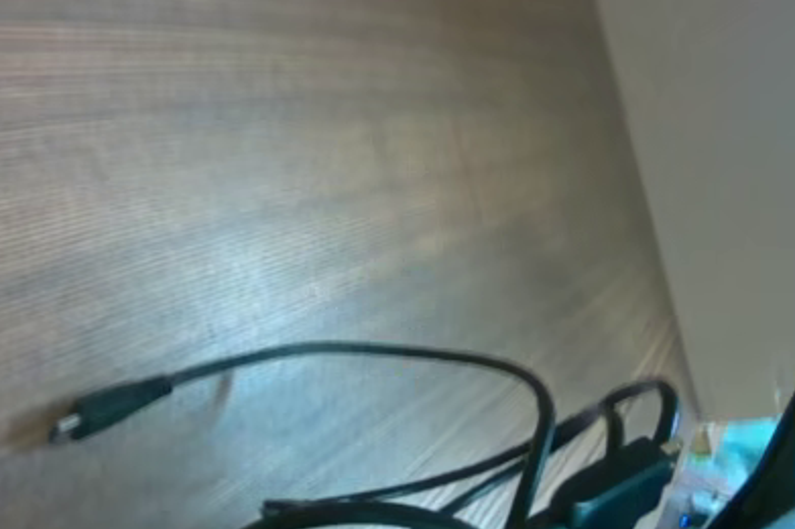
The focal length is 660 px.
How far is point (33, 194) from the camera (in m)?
0.256
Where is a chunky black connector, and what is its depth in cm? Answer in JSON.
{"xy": [98, 409], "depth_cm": 26.2}
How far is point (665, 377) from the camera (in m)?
0.874
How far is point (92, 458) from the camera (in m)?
0.260
